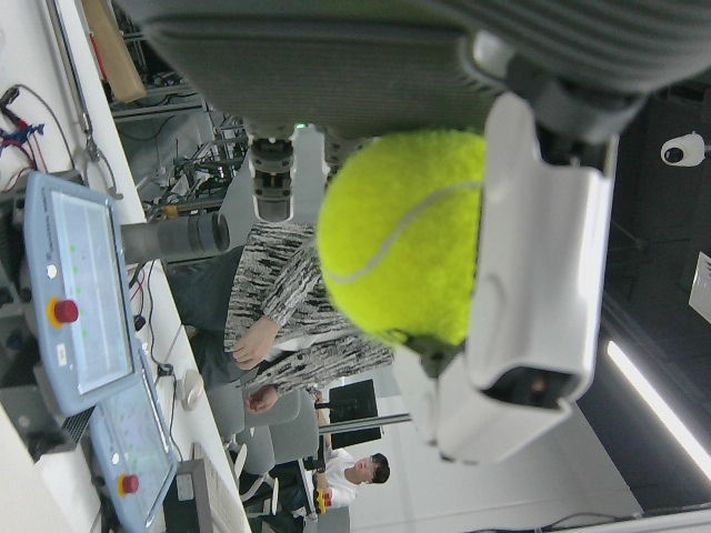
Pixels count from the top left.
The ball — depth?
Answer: 10.4 cm.
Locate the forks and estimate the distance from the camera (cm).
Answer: Not in this picture.
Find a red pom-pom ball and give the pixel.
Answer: No red pom-pom ball in this image.
